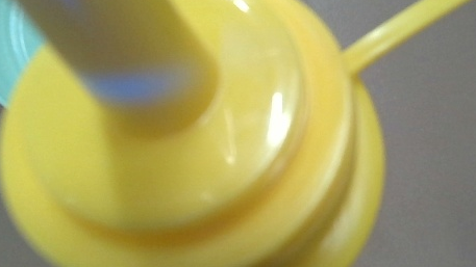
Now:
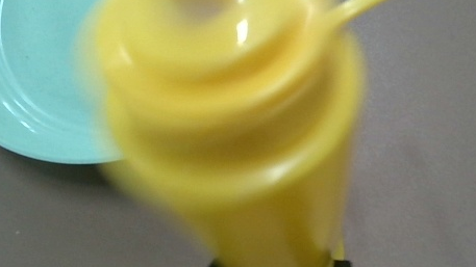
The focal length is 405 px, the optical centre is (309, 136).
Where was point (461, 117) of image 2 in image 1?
[378, 101]
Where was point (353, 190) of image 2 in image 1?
hidden
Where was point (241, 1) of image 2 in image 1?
moved
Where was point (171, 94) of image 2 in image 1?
moved
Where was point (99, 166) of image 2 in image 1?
hidden
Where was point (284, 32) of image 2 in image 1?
moved
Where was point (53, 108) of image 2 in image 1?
hidden
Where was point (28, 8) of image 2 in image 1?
hidden
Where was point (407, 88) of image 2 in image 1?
hidden
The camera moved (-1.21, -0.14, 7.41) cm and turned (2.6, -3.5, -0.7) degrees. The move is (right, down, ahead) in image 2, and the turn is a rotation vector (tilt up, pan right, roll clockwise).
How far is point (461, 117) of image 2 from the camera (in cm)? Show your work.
Same point in image 1: (378, 101)
Lens distortion: small
Without the rotation = (378, 101) rotated by (-2.6, 3.5, 0.7) degrees = (404, 120)
Shift in x = 404 - 461 = -57 px
Pixels from centre = 404 - 309 = 95 px
Depth = (focal length · move right - pixels from centre · move ahead) / shift = (405 · (-1.21) - 95 · 7.41) / (-57) = (-490.05 - 703.95) / (-57) = -1194 / (-57) = 20.9 cm
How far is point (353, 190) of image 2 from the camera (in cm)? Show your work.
Same point in image 1: hidden, so can't triangulate
Depth by eye ≈ 20.0 cm
